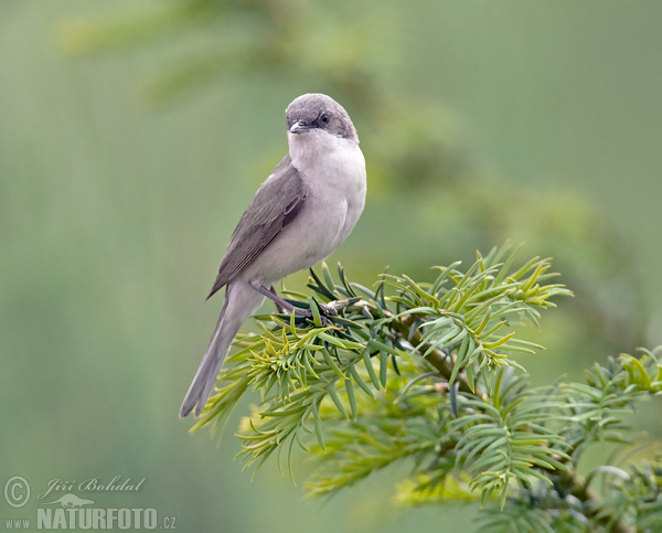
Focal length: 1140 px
How far is pixel [573, 248] from me, looking through this camera? Tell me briefly. Answer: 39.8 centimeters from the camera.
Calculate the distance from the small bird @ [286, 224] to pixel [294, 226]. Tell me briefly. Answer: Looks like 0.3 centimeters.
Tell me if the small bird @ [286, 224] is beyond 80 centimeters from the camera. (yes/no) Answer: No
